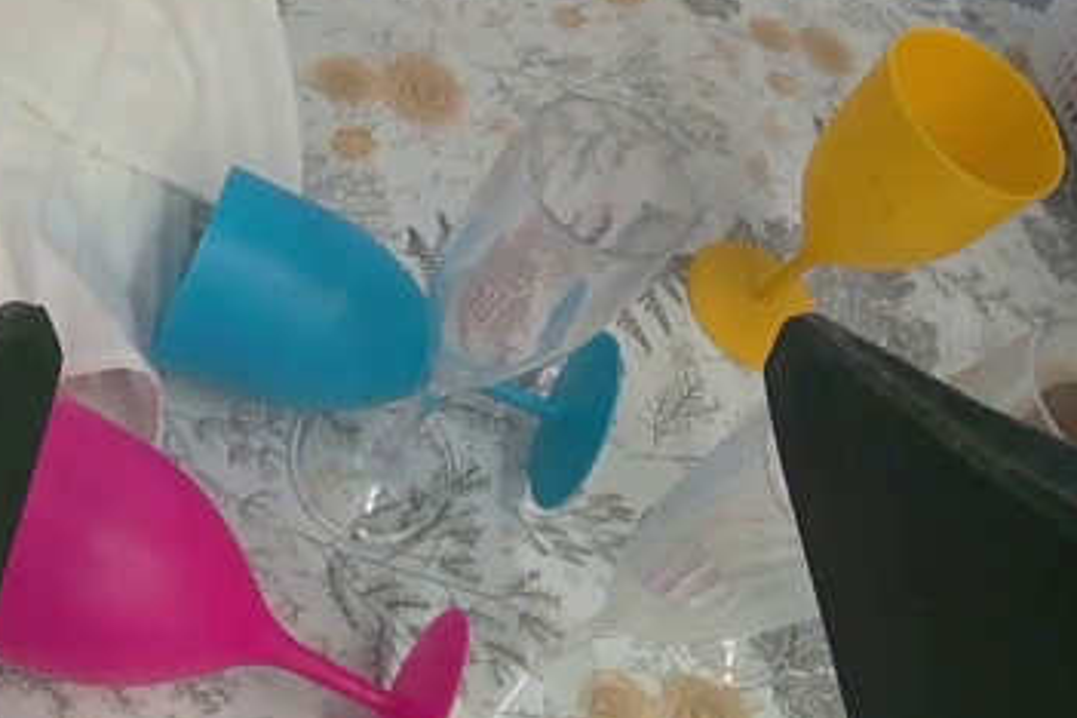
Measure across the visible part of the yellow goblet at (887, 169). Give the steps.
True size: about 18.0 cm
Edge pixels: (692, 293), (1027, 82)
Size in the image = sqrt((1027 - 692)^2 + (293 - 82)^2) = 396 px
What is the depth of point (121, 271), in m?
0.465
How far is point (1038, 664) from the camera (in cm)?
8.5
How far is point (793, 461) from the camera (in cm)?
14.2
